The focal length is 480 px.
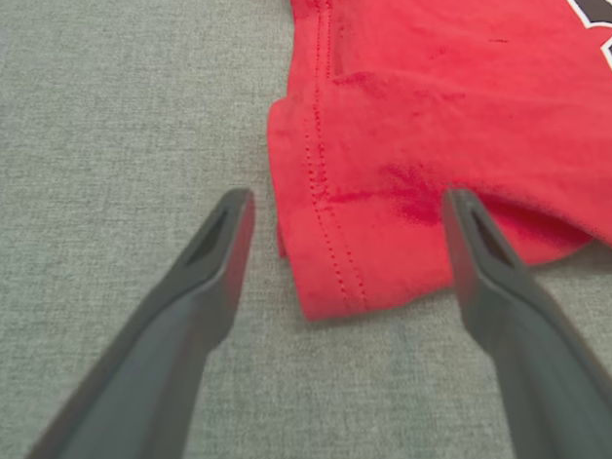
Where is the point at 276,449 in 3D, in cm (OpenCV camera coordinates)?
(-0.8, 5.8, 13.3)

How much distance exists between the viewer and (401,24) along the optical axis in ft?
0.63

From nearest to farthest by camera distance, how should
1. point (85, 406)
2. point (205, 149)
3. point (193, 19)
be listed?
point (85, 406)
point (205, 149)
point (193, 19)

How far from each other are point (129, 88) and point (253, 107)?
0.173 feet

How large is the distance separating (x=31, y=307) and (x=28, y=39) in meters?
0.13

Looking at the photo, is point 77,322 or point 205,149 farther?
point 205,149

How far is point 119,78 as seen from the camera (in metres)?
0.20

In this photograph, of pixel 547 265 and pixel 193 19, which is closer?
pixel 547 265

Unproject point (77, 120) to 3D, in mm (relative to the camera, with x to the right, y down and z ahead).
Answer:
(-88, -42, 183)

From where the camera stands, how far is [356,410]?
0.14m

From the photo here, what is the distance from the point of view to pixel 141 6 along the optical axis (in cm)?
22.1

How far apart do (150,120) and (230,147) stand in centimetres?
3.5

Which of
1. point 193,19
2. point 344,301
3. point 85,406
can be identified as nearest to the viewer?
point 85,406

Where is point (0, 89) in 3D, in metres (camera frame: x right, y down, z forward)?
(-0.126, -0.058, 0.192)

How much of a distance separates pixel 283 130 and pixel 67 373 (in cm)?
9.7

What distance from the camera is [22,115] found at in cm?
18.4

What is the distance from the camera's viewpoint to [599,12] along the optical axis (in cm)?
20.6

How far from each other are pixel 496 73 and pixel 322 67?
0.240ft

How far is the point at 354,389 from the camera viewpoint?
0.14 meters

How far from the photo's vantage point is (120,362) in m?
0.07

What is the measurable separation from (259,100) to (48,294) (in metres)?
0.10

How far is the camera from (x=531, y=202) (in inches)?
5.62
